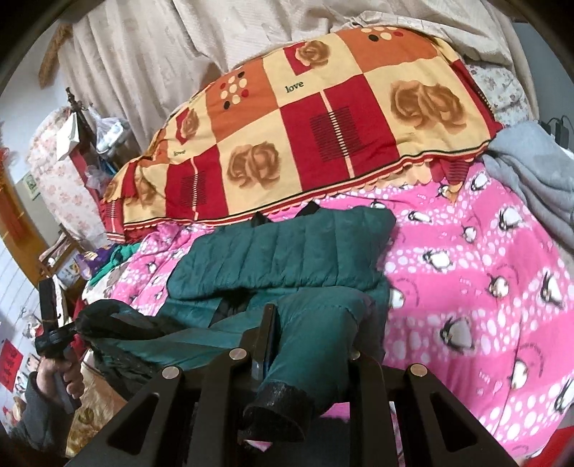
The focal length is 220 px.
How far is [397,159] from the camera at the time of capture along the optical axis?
1.474 ft

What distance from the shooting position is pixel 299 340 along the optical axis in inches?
3.30

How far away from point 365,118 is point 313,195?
250 millimetres

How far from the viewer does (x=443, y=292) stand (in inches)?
9.90

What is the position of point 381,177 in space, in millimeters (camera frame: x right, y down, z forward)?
(224, -186, 483)

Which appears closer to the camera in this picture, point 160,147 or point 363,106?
point 363,106

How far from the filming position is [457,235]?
0.330 meters

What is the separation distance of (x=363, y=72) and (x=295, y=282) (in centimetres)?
56.0

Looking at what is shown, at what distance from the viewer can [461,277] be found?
25.3 cm

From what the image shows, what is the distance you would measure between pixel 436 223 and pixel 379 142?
235mm

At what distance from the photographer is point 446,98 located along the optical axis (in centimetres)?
32.3

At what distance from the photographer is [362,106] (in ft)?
1.474

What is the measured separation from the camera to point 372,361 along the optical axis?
0.250 ft

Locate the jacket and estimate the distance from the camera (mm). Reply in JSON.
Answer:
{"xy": [287, 259], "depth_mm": 331}

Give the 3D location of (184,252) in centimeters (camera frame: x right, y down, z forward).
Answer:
(-36.6, -0.7, 71.4)

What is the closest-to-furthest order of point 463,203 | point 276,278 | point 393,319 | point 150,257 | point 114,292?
point 393,319 < point 276,278 < point 463,203 < point 114,292 < point 150,257

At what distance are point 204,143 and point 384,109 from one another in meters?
0.609

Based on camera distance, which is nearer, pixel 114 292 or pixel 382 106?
pixel 382 106
